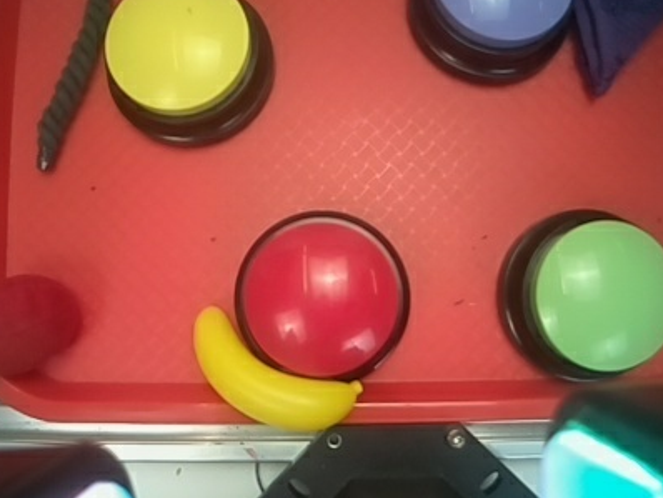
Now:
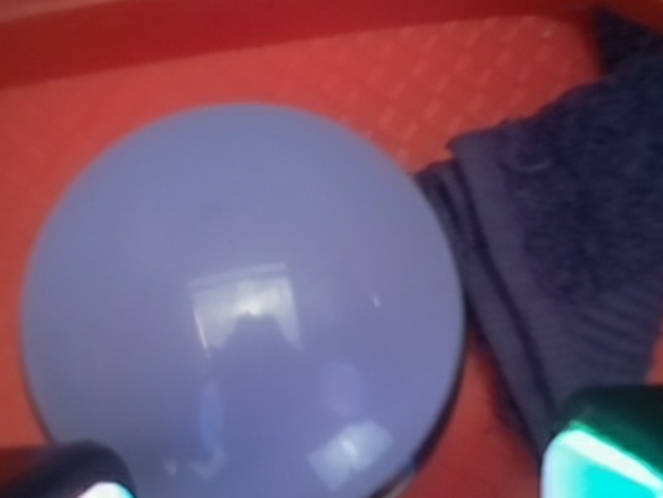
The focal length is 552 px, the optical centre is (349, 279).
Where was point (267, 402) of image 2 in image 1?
[509, 0]
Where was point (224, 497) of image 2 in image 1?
[491, 25]
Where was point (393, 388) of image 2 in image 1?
[547, 7]
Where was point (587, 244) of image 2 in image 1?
out of view
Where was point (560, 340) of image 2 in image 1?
[607, 28]
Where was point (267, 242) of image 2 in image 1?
out of view
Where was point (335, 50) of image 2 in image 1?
out of view
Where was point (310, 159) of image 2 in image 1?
out of view
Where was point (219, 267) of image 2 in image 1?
out of view
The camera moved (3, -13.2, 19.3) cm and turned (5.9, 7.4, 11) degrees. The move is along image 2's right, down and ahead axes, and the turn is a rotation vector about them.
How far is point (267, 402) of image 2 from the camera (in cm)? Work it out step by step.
In image 1: (509, 0)
Lens distortion: too large to triangulate
Depth by eye ≈ 8.0 cm
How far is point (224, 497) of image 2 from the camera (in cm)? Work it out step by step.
In image 1: (491, 25)
Lens distortion: small
Without the rotation = (491, 25) rotated by (-5.9, -7.4, -11) degrees = (371, 81)
Disparity in y = 81 − 497 = -416 px
Pixels from centre = 81 − 279 = -198 px
Depth = (focal length × move down − pixels from centre × move ahead) ÷ disparity = (552 × (-13.2) − (-198) × 19.3) ÷ (-416) = (-7286.4 − (-3821.4)) ÷ (-416) = -3465 ÷ (-416) = 8.3 cm
